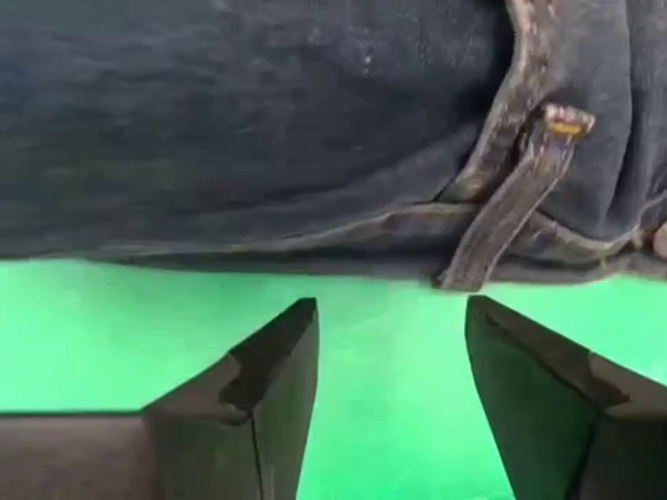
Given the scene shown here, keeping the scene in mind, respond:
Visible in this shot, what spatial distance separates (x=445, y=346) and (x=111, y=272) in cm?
10.7

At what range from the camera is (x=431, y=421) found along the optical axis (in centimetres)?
15.9

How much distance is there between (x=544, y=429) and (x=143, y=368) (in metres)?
0.114

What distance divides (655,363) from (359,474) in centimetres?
12.1

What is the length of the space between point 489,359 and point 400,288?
53 millimetres

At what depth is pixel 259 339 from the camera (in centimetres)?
8.1

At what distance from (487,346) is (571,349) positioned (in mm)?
23

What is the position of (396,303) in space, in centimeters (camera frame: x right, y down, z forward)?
(2.1, 1.7, 14.6)

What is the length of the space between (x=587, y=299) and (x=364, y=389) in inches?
3.36

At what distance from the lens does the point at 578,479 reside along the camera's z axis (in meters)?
0.064

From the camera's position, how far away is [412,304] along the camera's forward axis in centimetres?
14.7

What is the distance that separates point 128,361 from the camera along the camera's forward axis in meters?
0.137

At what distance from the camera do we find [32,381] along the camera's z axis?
0.441ft

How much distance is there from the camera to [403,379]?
0.501 ft

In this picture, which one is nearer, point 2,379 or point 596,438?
point 596,438

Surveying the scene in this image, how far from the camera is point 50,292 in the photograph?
0.426ft

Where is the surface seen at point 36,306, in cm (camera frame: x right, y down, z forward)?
(-8.4, 1.6, 13.0)

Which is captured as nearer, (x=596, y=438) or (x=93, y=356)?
(x=596, y=438)

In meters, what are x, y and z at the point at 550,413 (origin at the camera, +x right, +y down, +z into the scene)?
(0.035, 0.026, 0.071)

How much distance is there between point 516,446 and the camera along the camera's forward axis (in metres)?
0.085
